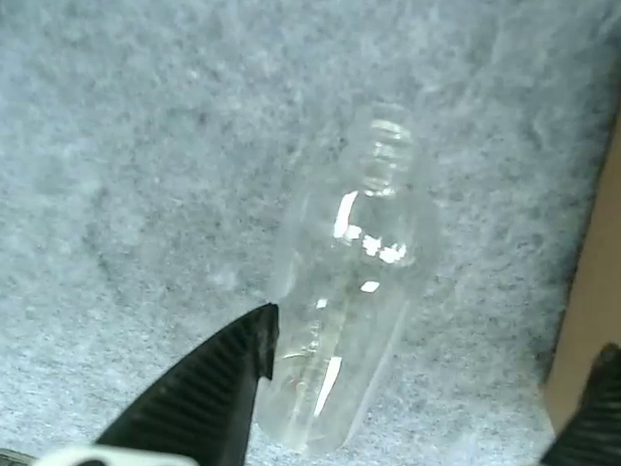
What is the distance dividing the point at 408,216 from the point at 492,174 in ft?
0.086

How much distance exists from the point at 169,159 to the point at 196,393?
0.233 feet

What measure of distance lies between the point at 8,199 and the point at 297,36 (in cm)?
10.8

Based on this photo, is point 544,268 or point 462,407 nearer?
point 544,268

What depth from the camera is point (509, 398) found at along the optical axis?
184 mm

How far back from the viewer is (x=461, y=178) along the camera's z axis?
0.420 ft

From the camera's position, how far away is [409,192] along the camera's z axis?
0.434ft

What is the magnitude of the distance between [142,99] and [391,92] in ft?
0.217

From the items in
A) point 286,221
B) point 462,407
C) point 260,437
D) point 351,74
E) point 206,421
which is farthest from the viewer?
point 260,437

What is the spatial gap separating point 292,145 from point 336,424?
5.07 inches

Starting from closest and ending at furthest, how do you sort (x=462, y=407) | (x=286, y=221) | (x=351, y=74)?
(x=351, y=74), (x=286, y=221), (x=462, y=407)

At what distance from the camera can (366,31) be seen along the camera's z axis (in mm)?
108

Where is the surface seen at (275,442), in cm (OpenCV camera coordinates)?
(-1.7, 10.2, 22.2)

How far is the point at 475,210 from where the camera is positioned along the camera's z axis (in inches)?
5.26

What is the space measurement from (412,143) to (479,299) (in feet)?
0.210

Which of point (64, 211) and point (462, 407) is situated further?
point (462, 407)

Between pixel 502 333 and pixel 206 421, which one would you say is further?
pixel 502 333

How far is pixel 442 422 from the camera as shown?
7.80 inches

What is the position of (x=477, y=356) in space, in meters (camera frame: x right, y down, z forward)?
(0.063, 0.047, 0.171)

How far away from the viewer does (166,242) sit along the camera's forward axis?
15.2 centimetres

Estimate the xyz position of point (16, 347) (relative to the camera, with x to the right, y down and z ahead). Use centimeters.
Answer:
(-12.6, 4.9, 19.7)

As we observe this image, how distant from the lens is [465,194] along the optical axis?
0.430 ft

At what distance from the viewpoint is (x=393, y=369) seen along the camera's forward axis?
0.592 ft
